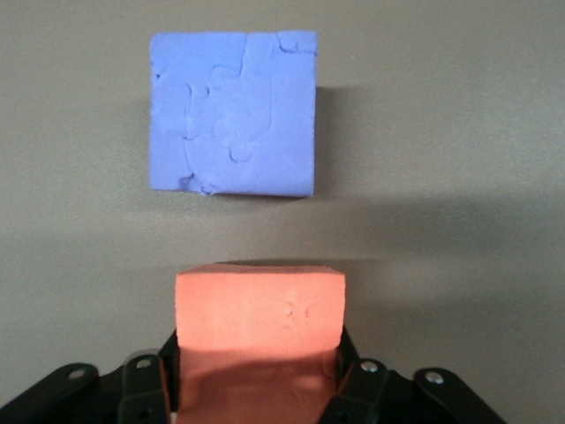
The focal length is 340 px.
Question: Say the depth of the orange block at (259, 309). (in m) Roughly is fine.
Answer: Around 0.13 m

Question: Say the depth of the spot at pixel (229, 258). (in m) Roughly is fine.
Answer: Around 0.19 m

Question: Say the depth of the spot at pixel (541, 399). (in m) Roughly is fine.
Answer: Around 0.18 m

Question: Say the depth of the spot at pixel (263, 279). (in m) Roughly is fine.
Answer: Around 0.13 m

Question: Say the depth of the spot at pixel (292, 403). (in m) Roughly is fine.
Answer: Around 0.13 m

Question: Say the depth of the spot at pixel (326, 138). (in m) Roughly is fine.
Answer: Around 0.18 m

